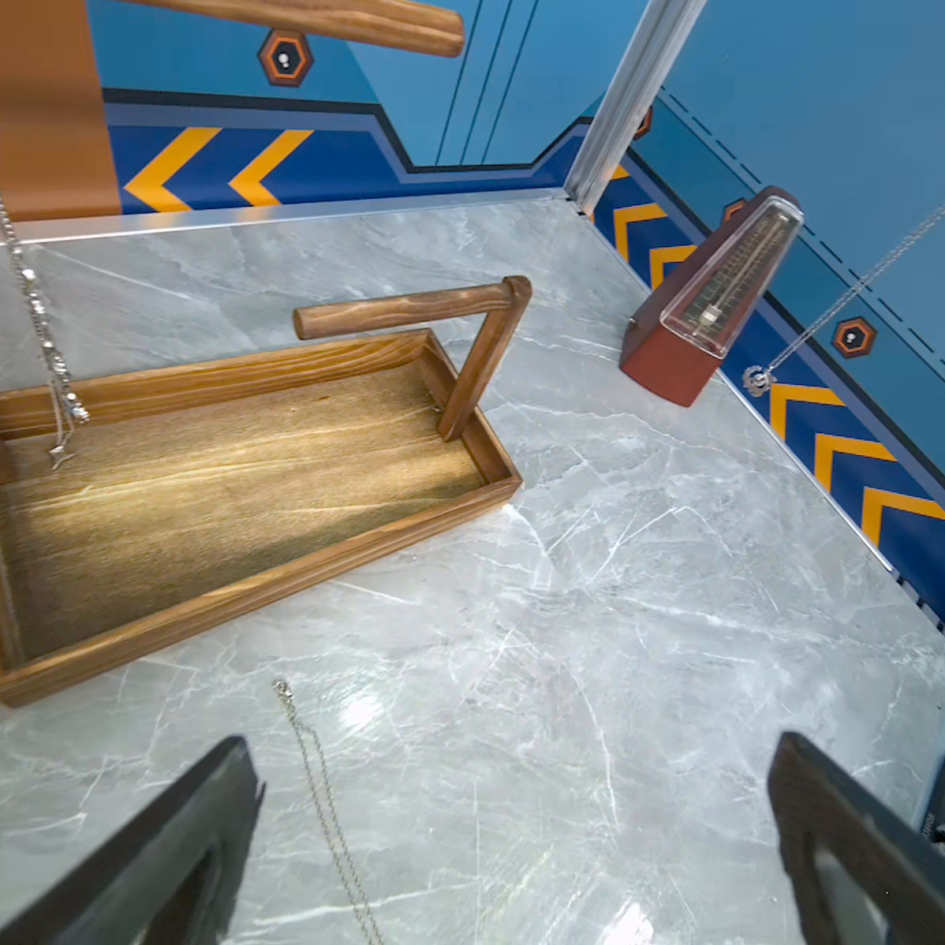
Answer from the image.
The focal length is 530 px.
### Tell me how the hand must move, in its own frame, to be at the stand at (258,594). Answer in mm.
left 143, then down 107, then forward 171

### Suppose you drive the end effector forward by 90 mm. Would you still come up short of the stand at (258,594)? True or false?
true

